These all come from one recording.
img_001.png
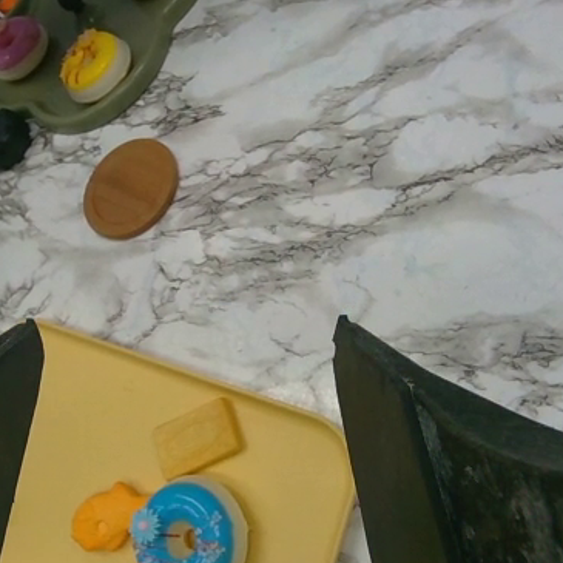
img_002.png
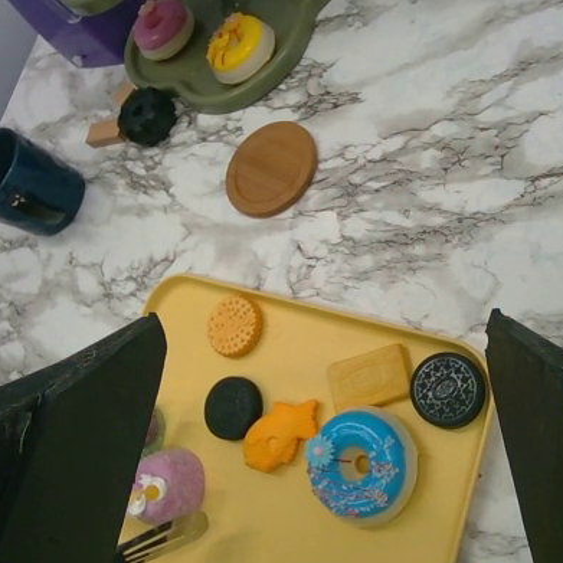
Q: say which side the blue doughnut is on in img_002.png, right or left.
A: right
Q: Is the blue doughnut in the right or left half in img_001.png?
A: left
